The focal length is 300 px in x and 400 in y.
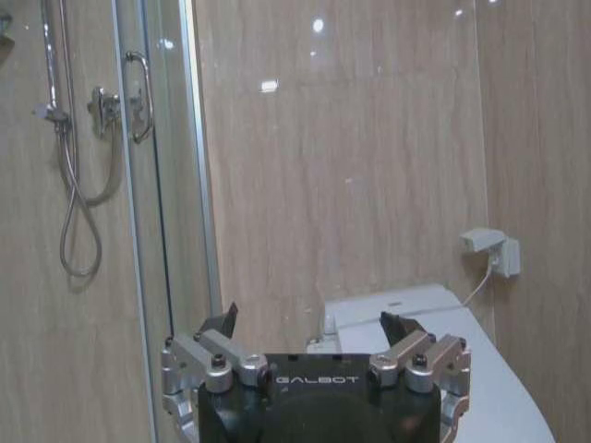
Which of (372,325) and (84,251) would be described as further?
(84,251)

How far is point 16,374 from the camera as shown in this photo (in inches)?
42.77

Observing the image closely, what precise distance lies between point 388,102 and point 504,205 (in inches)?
19.54

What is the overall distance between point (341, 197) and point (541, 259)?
649 mm

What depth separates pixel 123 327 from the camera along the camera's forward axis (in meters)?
1.097

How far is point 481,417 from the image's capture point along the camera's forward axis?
0.590 metres

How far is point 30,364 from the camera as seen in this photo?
108.9 centimetres

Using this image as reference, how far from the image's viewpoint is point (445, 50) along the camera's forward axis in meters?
1.127

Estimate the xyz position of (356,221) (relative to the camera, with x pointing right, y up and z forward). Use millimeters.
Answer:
(221, 14, 1131)

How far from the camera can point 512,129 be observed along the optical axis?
0.997 m

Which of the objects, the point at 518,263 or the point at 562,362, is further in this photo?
the point at 518,263

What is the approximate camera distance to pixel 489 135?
1.098 m

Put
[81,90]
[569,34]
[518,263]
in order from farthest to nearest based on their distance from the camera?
1. [81,90]
2. [518,263]
3. [569,34]

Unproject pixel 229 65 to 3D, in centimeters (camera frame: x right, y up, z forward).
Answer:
(-26.0, 45.3, 112.4)

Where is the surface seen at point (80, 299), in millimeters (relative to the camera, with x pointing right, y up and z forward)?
(-806, -204, 1100)

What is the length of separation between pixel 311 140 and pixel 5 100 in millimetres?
1143

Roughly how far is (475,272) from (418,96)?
0.554 m

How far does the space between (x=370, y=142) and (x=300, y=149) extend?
0.869 ft

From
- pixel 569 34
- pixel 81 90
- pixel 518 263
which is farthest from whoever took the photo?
pixel 81 90

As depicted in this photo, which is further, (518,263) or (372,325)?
(518,263)

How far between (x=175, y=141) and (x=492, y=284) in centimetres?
126.1

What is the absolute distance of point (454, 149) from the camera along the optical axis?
113.0cm

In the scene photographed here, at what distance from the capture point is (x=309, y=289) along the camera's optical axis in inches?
44.60
